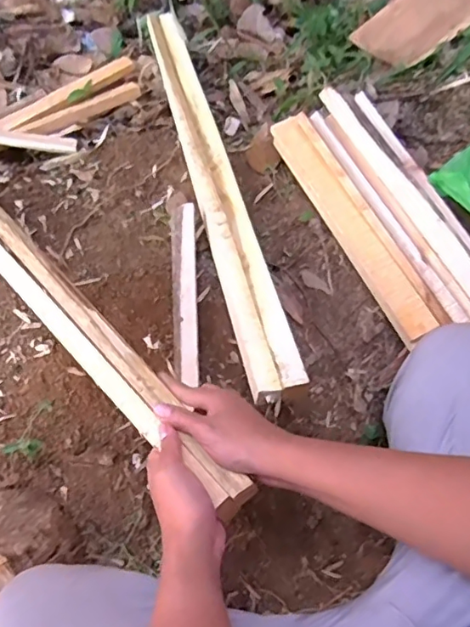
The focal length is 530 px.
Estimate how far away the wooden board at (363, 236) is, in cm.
76.3
